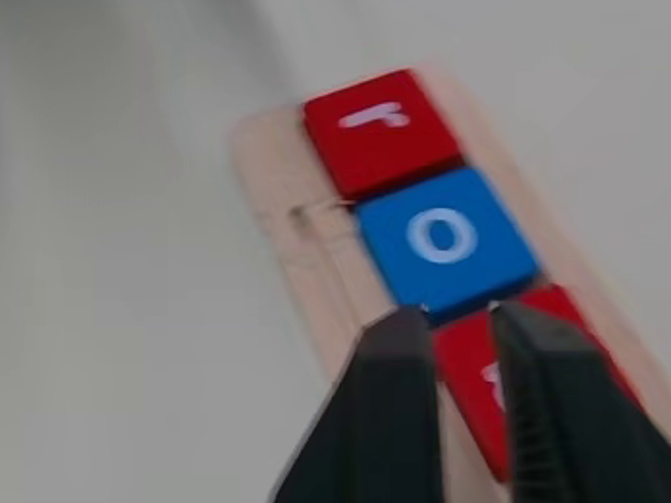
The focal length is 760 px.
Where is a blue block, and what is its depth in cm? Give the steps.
Position in the image: (446, 247)
Endpoints: (382, 274), (508, 216)
Apparent size = √((508 - 382)² + (274 - 216)²) = 139 px
Physical size ≈ 3.2 cm
Depth = focal length · physical size / apparent size = 760 · 3.2 / 139 = 17.5 cm
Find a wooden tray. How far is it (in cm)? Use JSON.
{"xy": [330, 272], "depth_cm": 17.3}
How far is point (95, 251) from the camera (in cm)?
17.9
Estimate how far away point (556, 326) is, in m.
0.091
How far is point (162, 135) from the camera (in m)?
0.196
